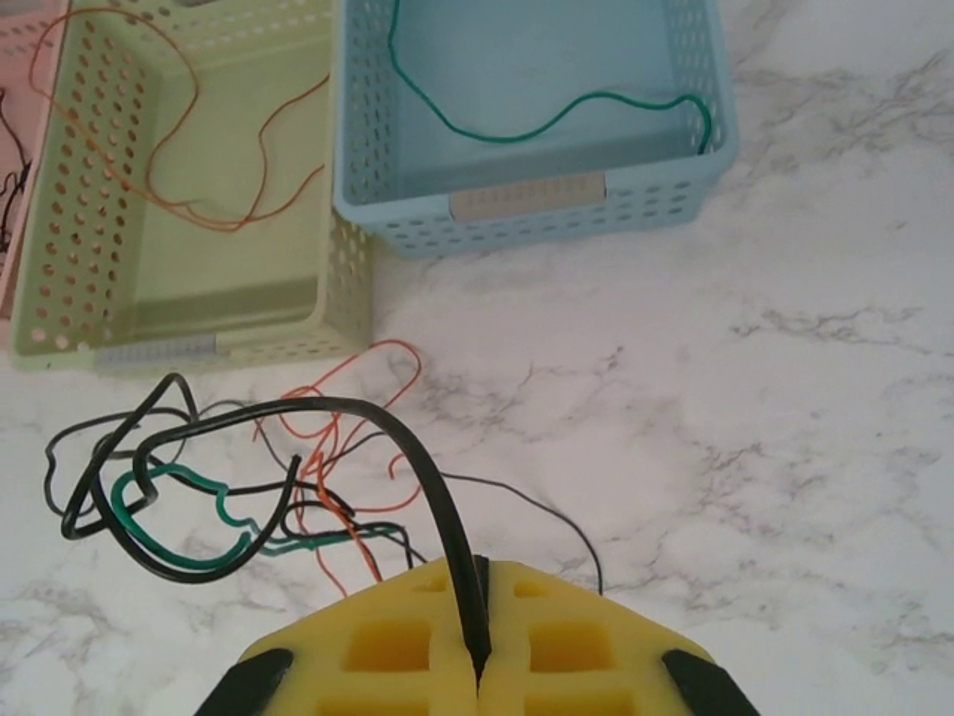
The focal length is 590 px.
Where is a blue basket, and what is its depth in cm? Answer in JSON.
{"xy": [501, 63], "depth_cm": 41.7}
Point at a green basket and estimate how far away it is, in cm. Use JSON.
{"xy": [127, 287], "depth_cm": 43.3}
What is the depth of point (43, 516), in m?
0.41
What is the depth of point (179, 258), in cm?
43.8
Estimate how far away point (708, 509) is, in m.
0.32
